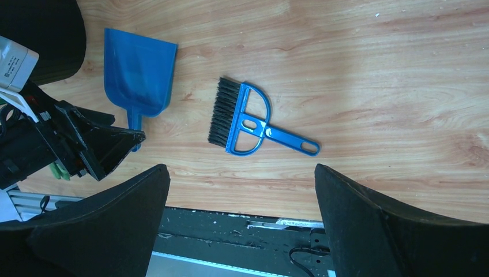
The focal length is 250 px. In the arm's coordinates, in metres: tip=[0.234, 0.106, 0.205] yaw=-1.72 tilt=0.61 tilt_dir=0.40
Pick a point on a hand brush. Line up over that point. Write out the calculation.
Hand brush: at (229, 115)
Where the gripper would land: (291, 99)
Offset right in the picture ≈ -0.085 m
Offset up in the picture ≈ -0.028 m
Picture right, in the arm's axes = (cos(yaw), sin(yaw)) = (cos(-1.72), sin(-1.72)) = (-0.149, -0.989)
Picture up, in the arm's axes = (-sin(yaw), cos(yaw)) = (0.989, -0.149)
Move = offset right × picture right + offset up × picture up = -0.085 × (-0.149, -0.989) + (-0.028) × (0.989, -0.149) = (-0.015, 0.088) m
New position = tip + move = (0.234, 0.106) + (-0.015, 0.088) = (0.219, 0.194) m
Length of the move = √((-0.015)² + 0.088²) = 0.089 m
Lined up to begin with (within 0.02 m)? 0.089 ≥ 0.02, so no
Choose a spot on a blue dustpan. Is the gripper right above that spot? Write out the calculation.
Blue dustpan: at (138, 56)
Where the gripper would land: (291, 99)
Offset right in the picture ≈ -0.233 m
Offset up in the picture ≈ 0.053 m
Picture right, in the arm's axes = (cos(yaw), sin(yaw)) = (cos(-1.72), sin(-1.72)) = (-0.149, -0.989)
Picture up, in the arm's axes = (-sin(yaw), cos(yaw)) = (0.989, -0.149)
Move = offset right × picture right + offset up × picture up = -0.233 × (-0.149, -0.989) + 0.053 × (0.989, -0.149) = (0.087, 0.223) m
New position = tip + move = (0.234, 0.106) + (0.087, 0.223) = (0.321, 0.329) m
Length of the move = √(0.087² + 0.223²) = 0.239 m
Lined up (within 0.02 m)? 0.239 ≥ 0.02, so no
